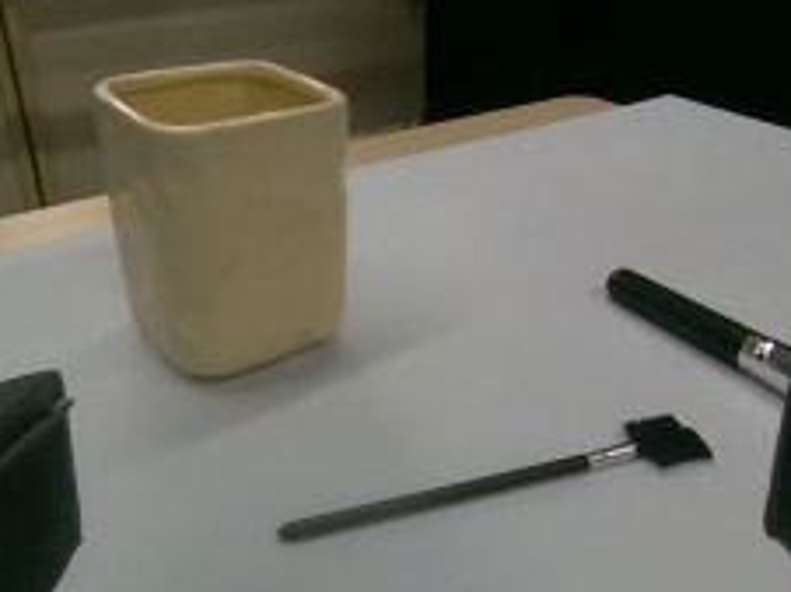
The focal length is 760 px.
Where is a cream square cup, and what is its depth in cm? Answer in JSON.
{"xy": [225, 208], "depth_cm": 27.3}
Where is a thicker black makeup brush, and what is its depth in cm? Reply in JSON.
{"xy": [708, 327], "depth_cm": 33.5}
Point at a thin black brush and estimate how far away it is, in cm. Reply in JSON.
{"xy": [498, 485], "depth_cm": 26.7}
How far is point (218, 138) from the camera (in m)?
0.259
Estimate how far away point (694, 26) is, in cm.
116.2
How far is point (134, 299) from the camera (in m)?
0.328
